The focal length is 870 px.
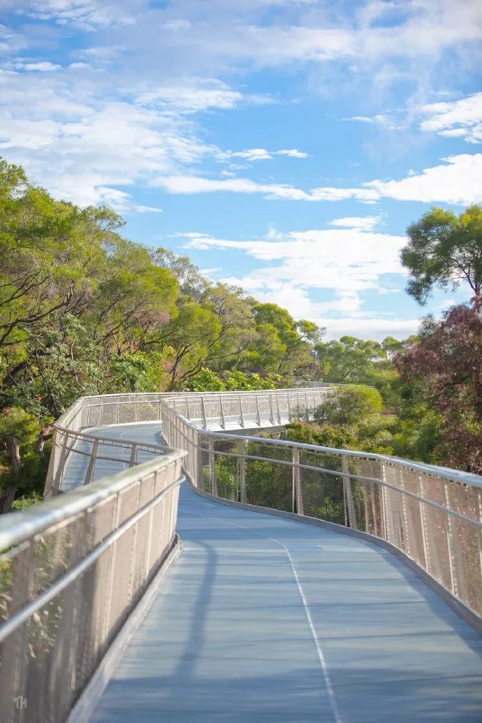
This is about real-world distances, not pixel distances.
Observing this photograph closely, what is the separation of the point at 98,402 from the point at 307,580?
26.6m

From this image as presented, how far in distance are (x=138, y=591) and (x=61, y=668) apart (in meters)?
2.90

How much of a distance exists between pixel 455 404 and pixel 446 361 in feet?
5.04

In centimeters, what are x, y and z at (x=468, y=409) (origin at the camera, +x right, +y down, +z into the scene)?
(753, 157, 2869)

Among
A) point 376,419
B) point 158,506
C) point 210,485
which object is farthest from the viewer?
point 376,419

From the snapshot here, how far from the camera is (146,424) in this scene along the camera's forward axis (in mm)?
37250

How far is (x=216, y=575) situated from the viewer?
28.1 ft

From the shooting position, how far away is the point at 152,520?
7578 millimetres

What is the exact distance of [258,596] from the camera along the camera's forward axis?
24.8ft

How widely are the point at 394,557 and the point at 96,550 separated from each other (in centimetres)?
581

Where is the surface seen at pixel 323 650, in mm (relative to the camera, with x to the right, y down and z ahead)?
(551, 1936, 5816)

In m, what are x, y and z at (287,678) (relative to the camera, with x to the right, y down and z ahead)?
(0.28, 1.90, 5.20)

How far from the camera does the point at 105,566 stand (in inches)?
202

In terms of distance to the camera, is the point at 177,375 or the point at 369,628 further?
the point at 177,375

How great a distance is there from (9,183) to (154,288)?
1767 centimetres

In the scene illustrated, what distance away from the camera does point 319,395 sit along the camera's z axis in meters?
49.7

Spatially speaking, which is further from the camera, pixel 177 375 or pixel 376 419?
pixel 177 375

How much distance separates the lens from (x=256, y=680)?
16.9 feet

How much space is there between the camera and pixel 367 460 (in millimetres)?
11094

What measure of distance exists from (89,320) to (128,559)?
147 ft

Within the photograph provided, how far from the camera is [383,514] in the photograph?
10.9 metres

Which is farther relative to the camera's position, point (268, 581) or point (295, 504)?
point (295, 504)

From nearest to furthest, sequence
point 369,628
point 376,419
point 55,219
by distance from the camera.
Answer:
point 369,628
point 55,219
point 376,419
